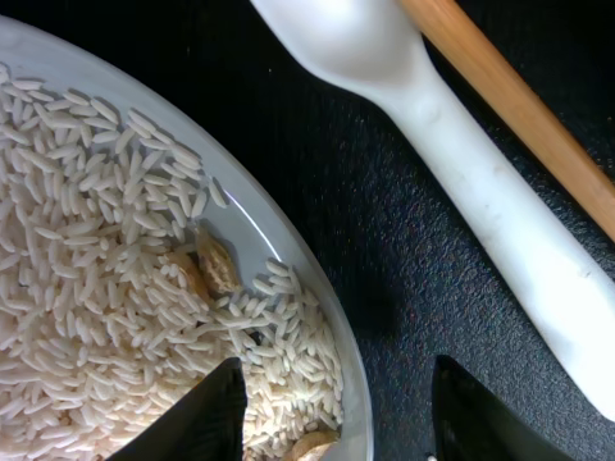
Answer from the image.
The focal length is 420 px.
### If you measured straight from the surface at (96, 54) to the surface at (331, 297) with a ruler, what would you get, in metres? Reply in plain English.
The 3D distance between the surface at (96, 54) and the surface at (331, 297) comes to 0.076 metres.

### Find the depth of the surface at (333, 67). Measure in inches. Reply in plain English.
The range from the camera to the surface at (333, 67) is 3.3 inches.

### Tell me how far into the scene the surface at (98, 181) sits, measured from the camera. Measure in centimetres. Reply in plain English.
The camera sees the surface at (98, 181) at a depth of 9.9 centimetres.

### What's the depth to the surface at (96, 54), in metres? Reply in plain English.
Seen from the camera, the surface at (96, 54) lies at a depth of 0.096 metres.

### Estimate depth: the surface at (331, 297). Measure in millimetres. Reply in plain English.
From the viewpoint of this photo, the surface at (331, 297) is 101 millimetres away.

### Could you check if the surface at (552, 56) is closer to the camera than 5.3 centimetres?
Nope

